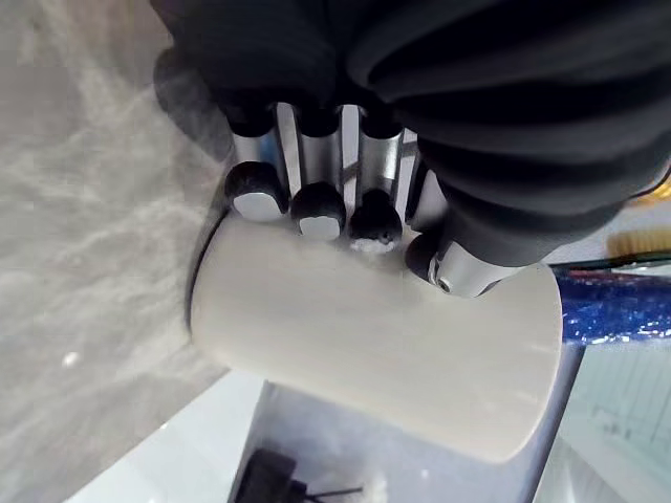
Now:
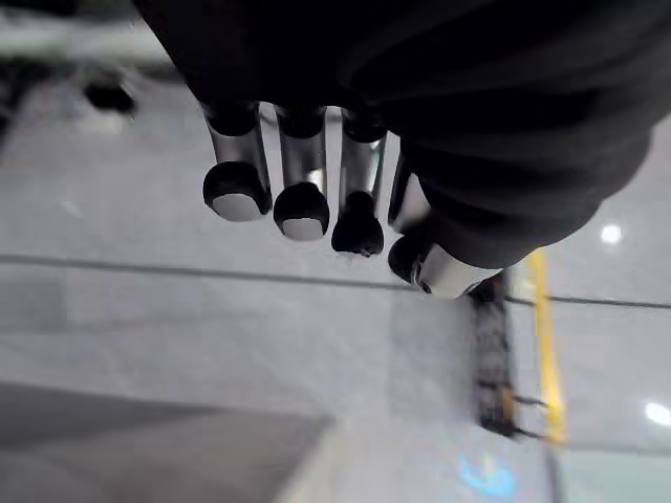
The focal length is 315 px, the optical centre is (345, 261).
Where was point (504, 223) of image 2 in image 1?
on the gripper
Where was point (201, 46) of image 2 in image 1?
on the gripper
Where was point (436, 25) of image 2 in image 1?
on the gripper
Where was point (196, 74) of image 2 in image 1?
on the gripper
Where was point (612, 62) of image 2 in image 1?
on the gripper
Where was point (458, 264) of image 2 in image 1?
on the gripper
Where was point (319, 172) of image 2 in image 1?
moved
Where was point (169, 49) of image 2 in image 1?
on the gripper
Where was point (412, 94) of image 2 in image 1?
on the gripper
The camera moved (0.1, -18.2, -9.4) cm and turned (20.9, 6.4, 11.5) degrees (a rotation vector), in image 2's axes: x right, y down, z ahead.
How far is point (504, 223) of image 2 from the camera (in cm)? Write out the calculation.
Match in image 1: it moves with the camera, so can't triangulate
Depth ≈ 6.3 cm
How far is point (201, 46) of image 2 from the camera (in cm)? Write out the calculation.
Match in image 1: it moves with the camera, so can't triangulate
Depth ≈ 6.7 cm
